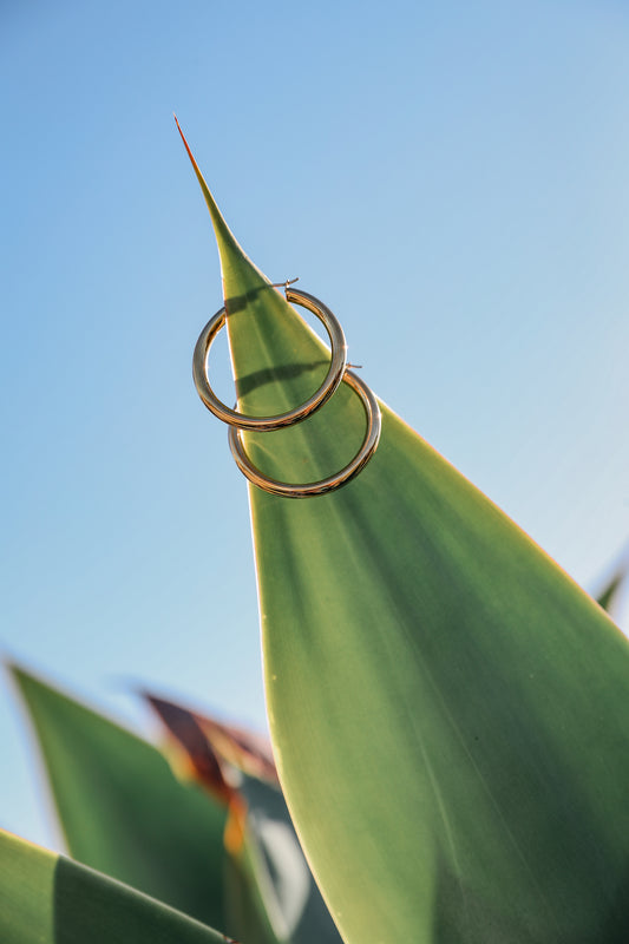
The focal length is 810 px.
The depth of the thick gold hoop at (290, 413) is 17 cm.
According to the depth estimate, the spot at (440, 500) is 17 cm from the camera.
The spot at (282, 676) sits 17 cm from the camera.
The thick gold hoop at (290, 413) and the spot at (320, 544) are 3 cm apart.
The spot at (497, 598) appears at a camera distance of 17 cm.
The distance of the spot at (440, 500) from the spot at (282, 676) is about 5 cm.
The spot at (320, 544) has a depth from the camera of 18 cm.
